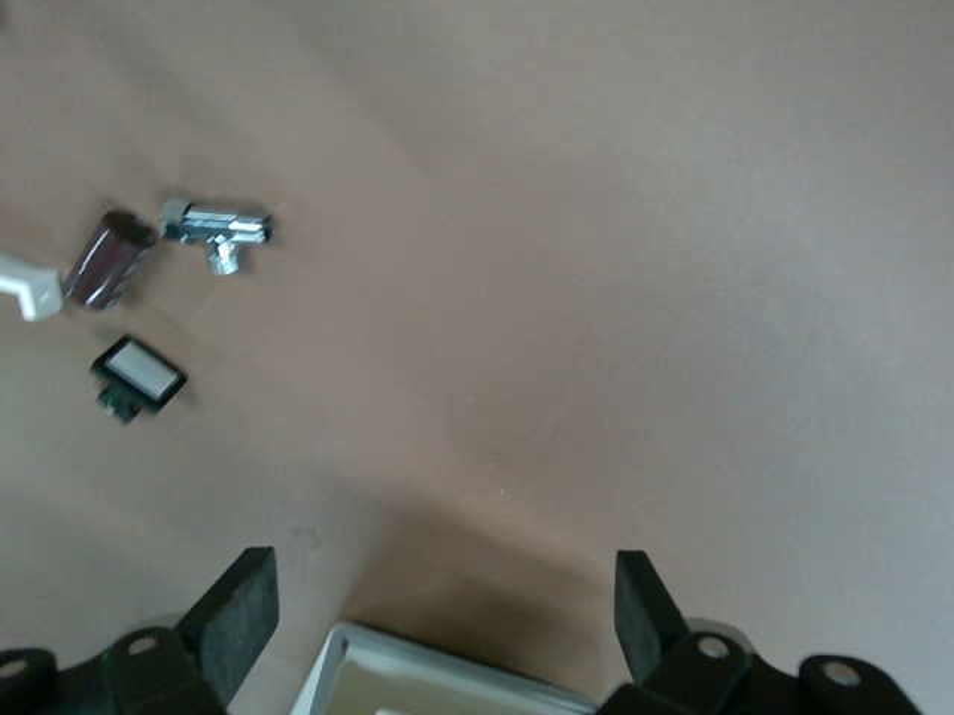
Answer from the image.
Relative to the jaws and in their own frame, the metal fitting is 0.13 metres left, 0.12 metres up and 0.17 metres forward.
